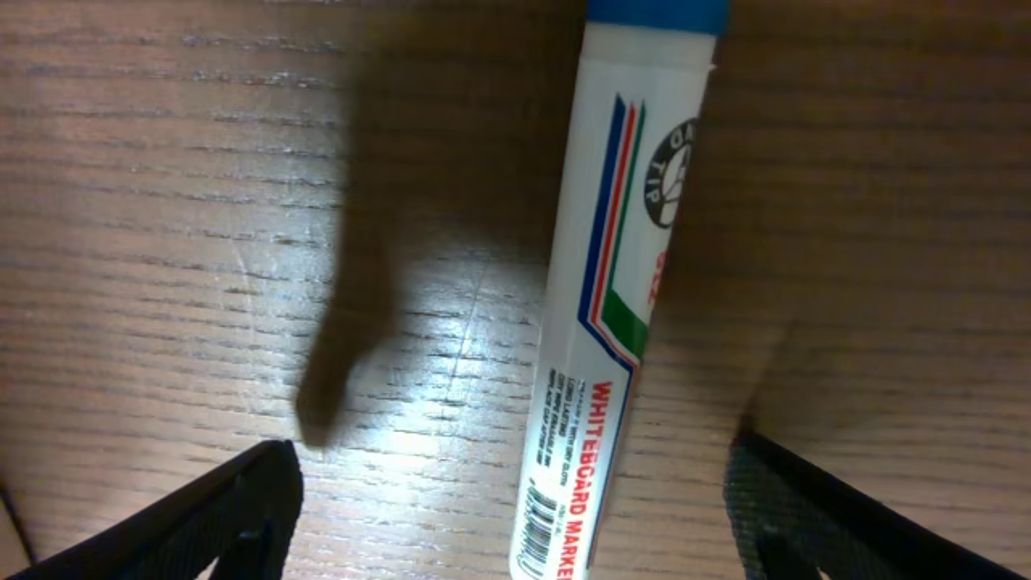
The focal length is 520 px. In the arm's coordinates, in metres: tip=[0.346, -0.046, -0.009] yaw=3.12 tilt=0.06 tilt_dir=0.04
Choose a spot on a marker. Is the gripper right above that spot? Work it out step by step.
Marker: at (650, 37)
Going straight down, the gripper lands at: (509, 479)
Gap right in the image ≈ 0.016 m
Gap up in the image ≈ 0.072 m
Image right, in the arm's axes = (cos(yaw), sin(yaw)) = (cos(3.12), sin(3.12)) = (-1.000, 0.022)
Image up, in the arm's axes = (-sin(yaw), cos(yaw)) = (-0.022, -1.000)
Move = gap right · image right + gap up · image up = 0.016 · (-1.000, 0.022) + 0.072 · (-0.022, -1.000) = (-0.018, -0.072) m
Goal = tip + move = (0.346, -0.046) + (-0.018, -0.072) = (0.328, -0.118) m
Distance to move = √((-0.018)² + (-0.072)²) = 0.074 m
Lined up (within 0.02 m)? 0.074 ≥ 0.02, so no
